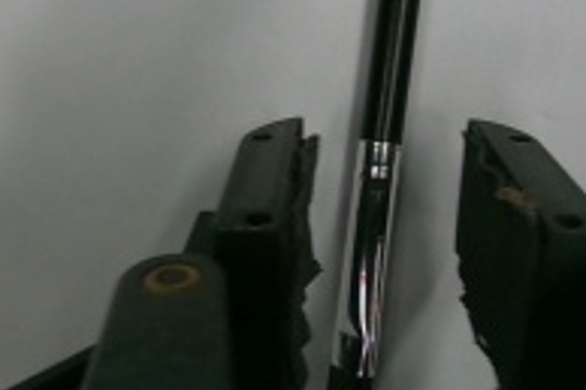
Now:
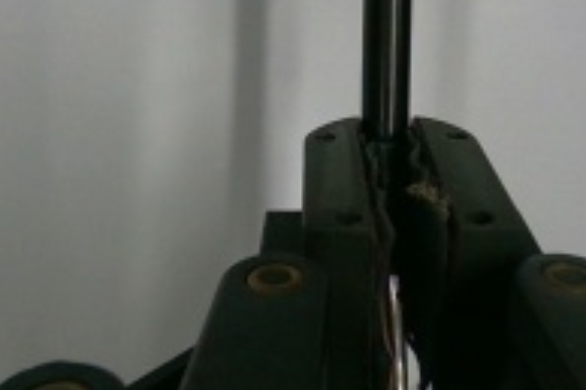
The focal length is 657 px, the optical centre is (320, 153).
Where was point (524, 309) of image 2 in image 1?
on the gripper
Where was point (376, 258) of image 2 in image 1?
on the gripper
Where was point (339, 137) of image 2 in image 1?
on the gripper
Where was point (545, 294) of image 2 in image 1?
on the gripper
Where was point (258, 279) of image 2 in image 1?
on the gripper
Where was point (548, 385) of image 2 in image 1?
on the gripper
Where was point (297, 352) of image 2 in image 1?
on the gripper
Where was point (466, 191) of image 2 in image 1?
on the gripper
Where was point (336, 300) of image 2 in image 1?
on the gripper
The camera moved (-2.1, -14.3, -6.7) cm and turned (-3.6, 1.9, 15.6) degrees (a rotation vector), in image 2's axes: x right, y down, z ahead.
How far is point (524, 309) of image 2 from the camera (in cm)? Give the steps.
In image 1: it moves with the camera, so can't triangulate
Depth ≈ 6.8 cm
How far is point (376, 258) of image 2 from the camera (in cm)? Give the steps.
In image 1: it moves with the camera, so can't triangulate
Depth ≈ 8.0 cm
